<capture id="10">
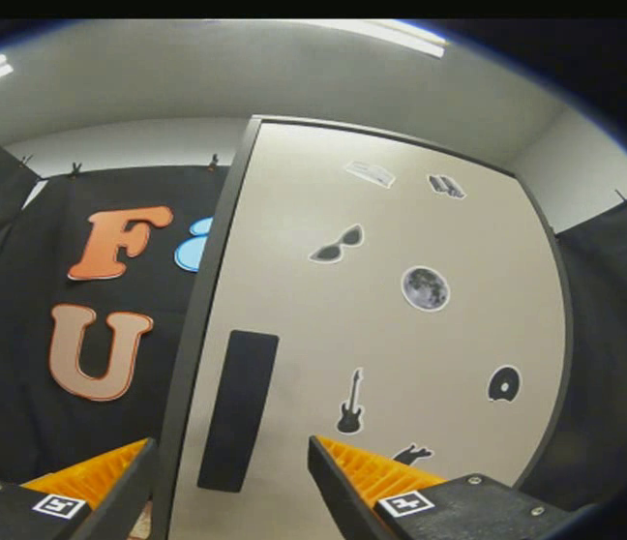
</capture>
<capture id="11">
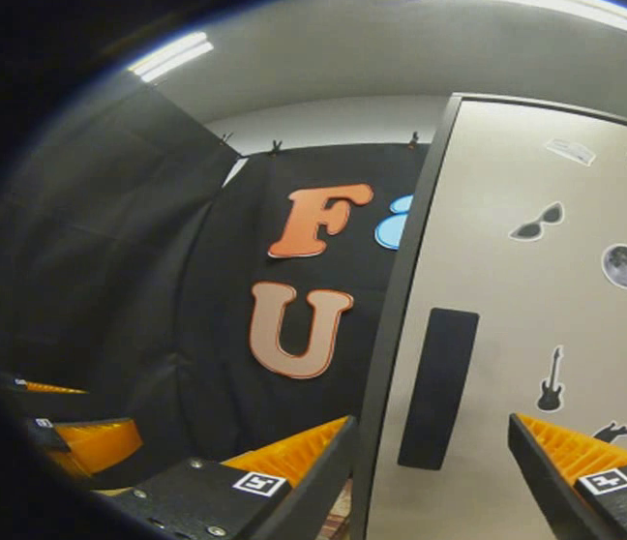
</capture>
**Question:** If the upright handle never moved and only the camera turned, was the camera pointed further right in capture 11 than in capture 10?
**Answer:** no

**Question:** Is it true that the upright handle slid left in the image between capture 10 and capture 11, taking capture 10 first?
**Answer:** no

